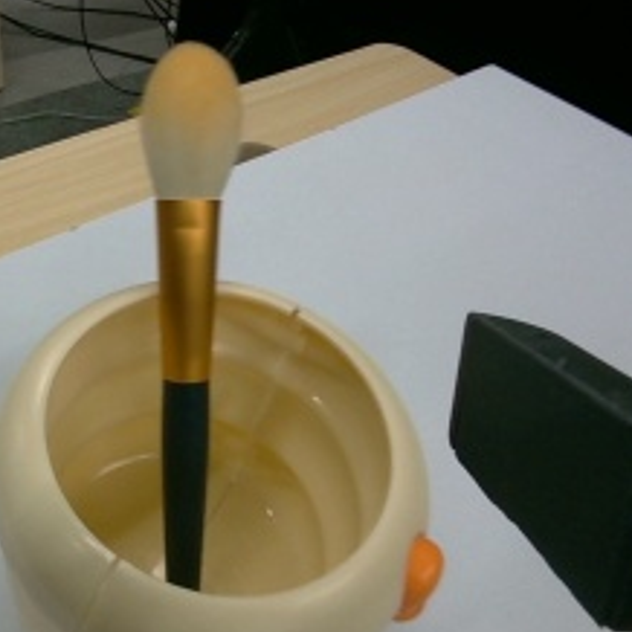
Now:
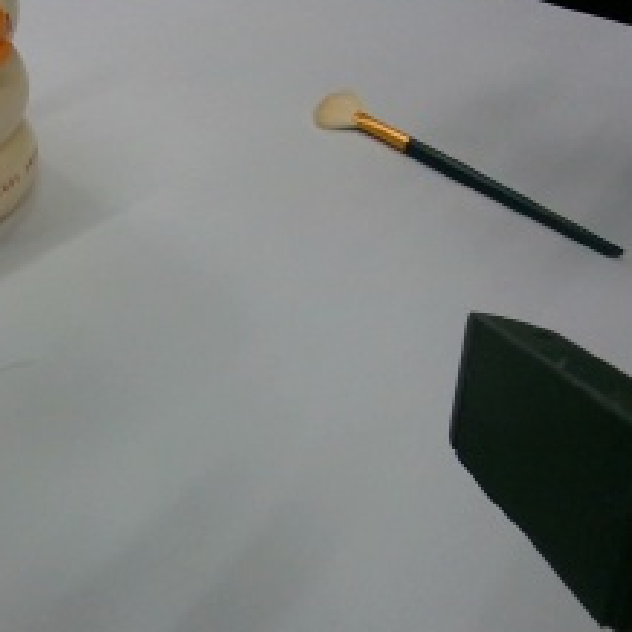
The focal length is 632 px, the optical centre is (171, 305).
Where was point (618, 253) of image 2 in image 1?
out of view
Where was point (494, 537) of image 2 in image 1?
out of view
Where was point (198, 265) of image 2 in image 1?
out of view
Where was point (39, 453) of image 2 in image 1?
out of view
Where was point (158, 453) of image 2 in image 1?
out of view
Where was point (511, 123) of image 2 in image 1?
out of view
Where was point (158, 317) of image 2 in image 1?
out of view
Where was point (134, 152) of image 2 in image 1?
hidden
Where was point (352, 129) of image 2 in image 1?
out of view
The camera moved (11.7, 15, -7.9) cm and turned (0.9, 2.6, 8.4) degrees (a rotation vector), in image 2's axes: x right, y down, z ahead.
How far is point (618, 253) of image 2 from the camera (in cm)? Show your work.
Same point in image 1: out of view, so can't triangulate
Depth by eye ~ 28.0 cm
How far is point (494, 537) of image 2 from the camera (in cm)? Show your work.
Same point in image 1: out of view, so can't triangulate
Depth by eye ~ 18.8 cm
